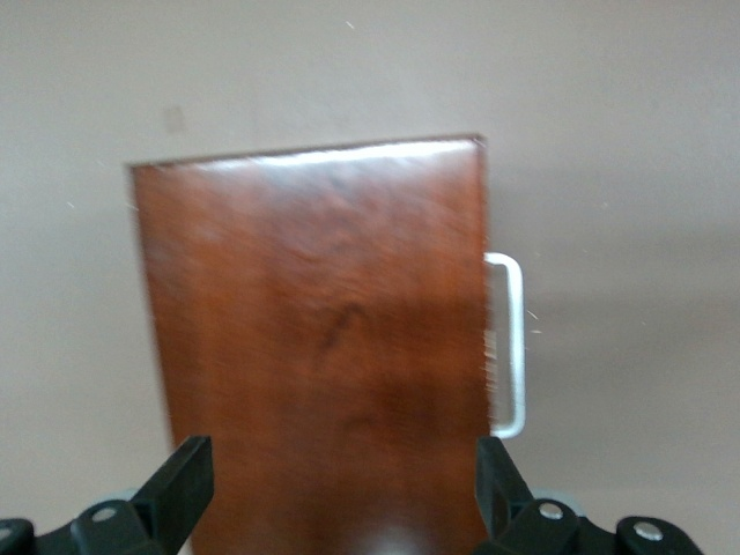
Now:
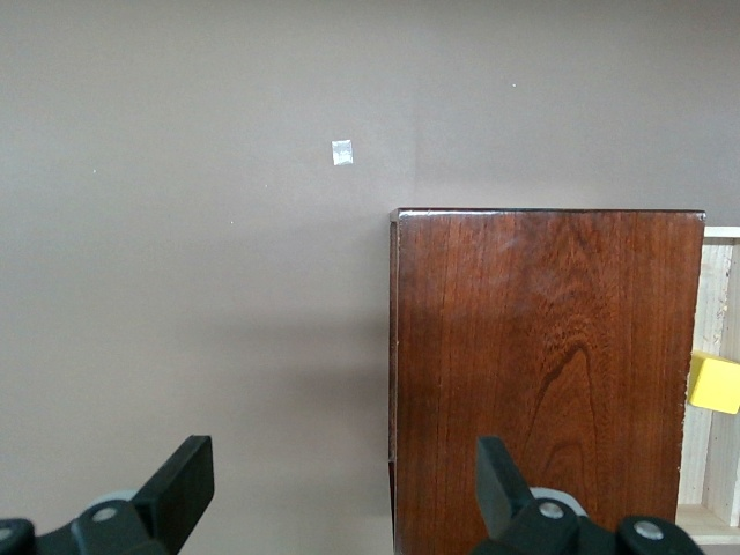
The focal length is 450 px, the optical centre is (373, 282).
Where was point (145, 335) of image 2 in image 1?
[3, 333]
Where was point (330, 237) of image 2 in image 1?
hidden
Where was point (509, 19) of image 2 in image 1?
out of view
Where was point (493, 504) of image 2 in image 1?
on the gripper
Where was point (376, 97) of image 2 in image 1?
[203, 61]
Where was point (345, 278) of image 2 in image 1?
hidden
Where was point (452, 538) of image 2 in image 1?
[245, 531]
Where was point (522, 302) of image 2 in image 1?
[279, 261]
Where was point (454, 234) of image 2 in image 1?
[192, 189]
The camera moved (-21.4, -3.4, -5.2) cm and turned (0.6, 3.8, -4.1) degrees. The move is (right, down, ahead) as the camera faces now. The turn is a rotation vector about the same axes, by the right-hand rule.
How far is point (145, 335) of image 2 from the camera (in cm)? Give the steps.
Match in image 1: (3, 333)
Lens distortion: small
Without the rotation = (3, 333) rotated by (-0.6, -3.8, 4.1) degrees = (-54, 312)
Parallax in x = -54 - 145 = -199 px
Pixels from centre = -54 - 373 = -427 px
Depth = (focal length · move right - pixels from centre · move ahead) / parallax = (450 · (-21.4) - (-427) · (-5.2)) / (-199) = (-9630 - 2220.4) / (-199) = -11850.4 / (-199) = 59.5 cm
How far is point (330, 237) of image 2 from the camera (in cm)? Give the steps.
Match in image 1: hidden, so can't triangulate
Depth by eye ≈ 57.3 cm
